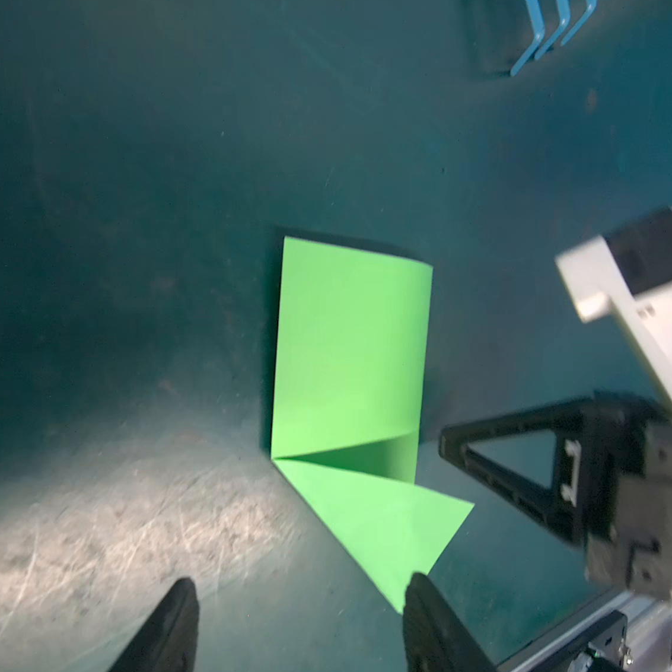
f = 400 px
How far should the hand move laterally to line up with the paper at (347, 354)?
right 27 mm
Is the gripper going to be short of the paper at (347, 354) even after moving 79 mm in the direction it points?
yep
